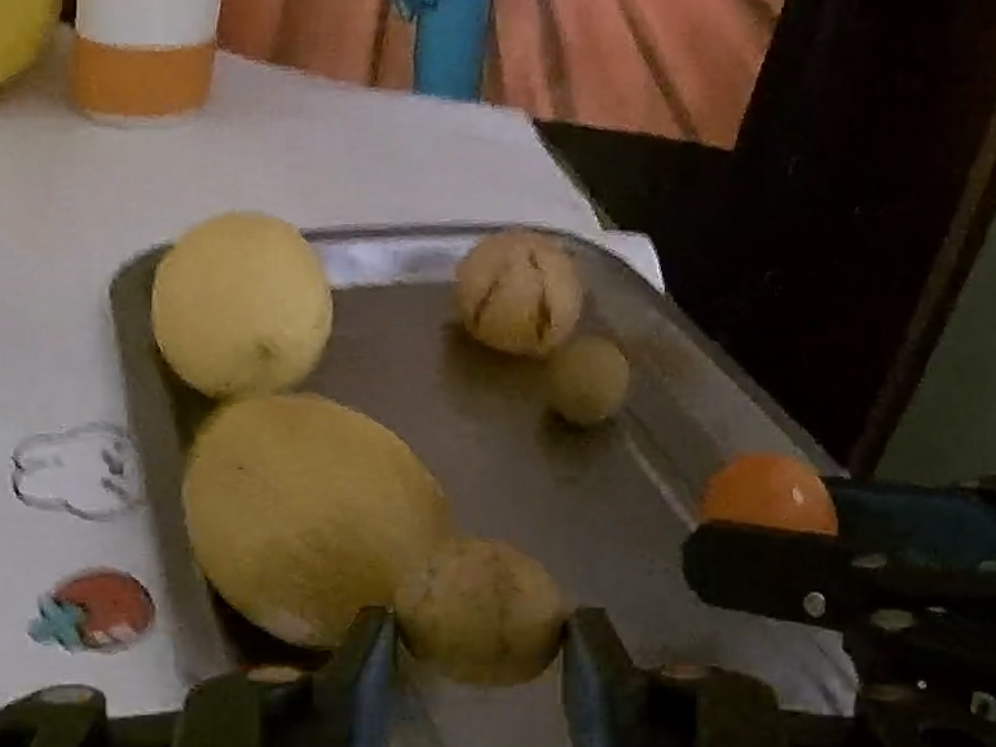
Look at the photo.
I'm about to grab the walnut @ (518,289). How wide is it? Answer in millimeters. About 46 millimeters, judging by the image.
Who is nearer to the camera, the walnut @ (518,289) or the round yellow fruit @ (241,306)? Should be the round yellow fruit.
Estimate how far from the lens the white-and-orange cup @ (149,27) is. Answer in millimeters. It's roughly 436 millimeters from the lens.
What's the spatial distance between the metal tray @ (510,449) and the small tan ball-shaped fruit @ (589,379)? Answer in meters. Close to 0.035 meters.
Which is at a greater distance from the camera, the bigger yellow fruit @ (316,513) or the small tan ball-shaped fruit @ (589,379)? The small tan ball-shaped fruit is deeper.
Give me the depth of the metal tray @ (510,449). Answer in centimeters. The depth is 29.8 centimeters.
